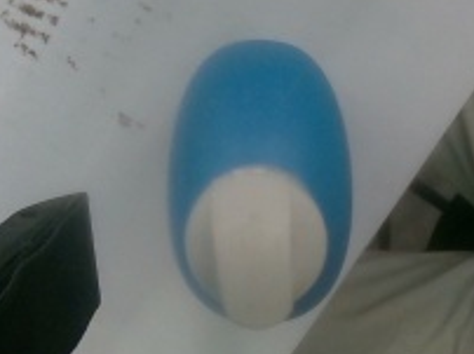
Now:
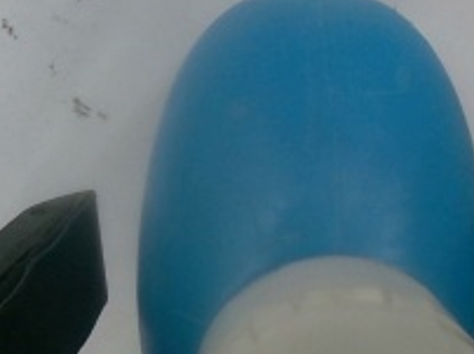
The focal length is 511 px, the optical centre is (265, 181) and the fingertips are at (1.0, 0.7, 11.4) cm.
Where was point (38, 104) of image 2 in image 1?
[93, 118]
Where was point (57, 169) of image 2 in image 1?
[108, 167]
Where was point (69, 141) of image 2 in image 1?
[116, 145]
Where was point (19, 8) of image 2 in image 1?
[80, 48]
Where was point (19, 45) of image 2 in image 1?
[79, 75]
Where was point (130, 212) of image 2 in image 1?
[162, 197]
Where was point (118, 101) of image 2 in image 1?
[152, 114]
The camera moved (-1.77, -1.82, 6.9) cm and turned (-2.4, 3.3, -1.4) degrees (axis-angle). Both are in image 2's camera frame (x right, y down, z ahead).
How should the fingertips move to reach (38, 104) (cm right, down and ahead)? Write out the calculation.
Same point in image 1: (93, 118)
Lens distortion: small
With the camera's turn undone = (93, 118) rotated by (2.4, -3.3, 1.4) degrees = (60, 90)
Disparity in x = 60 − 38 = 22 px
Pixels from centre = 60 − 265 = -205 px
Depth = (focal length × move right − pixels from centre × move ahead) / disparity = (511 × (-1.77) − (-205) × 6.9) / 22 = (-904.47 − (-1414.5)) / 22 = 510.03 / 22 = 23.2 cm
Right of the camera = (x − centre x) × depth / focal length = (38 − 265) × 23.2 / 511 = -10.3 cm
Down from the camera = (y − centre y) × depth / focal length = (104 − 181) × 23.2 / 511 = -3.5 cm
Offset = (right, down, depth) − fingertips = (-10.3, -3.5, 23.2) − (1.0, 0.7, 11.4) = (-11.3, -4.2, 11.8) cm
Would the fingertips close on that exact spot? no
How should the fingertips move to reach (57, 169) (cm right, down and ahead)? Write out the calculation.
Same point in image 1: (108, 167)
Lens distortion: small
With the camera's turn undone = (108, 167) rotated by (2.4, -3.3, 1.4) degrees = (75, 141)
Disparity in y = 141 − 169 = -28 px
Pixels from centre = 141 − 181 = -40 px
Depth = (focal length × move down − pixels from centre × move ahead) / disparity = (511 × (-1.82) − (-40) × 6.9) / (-28) = (-930.02 − (-276)) / (-28) = -654.02 / (-28) = 23.4 cm
Right of the camera = (x − centre x) × depth / focal length = (57 − 265) × 23.4 / 511 = -9.5 cm
Down from the camera = (y − centre y) × depth / focal length = (169 − 181) × 23.4 / 511 = -0.5 cm
Offset = (right, down, depth) − fingertips = (-9.5, -0.5, 23.4) − (1.0, 0.7, 11.4) = (-10.5, -1.2, 12.0) cm
Would the fingertips close on that exact spot? no
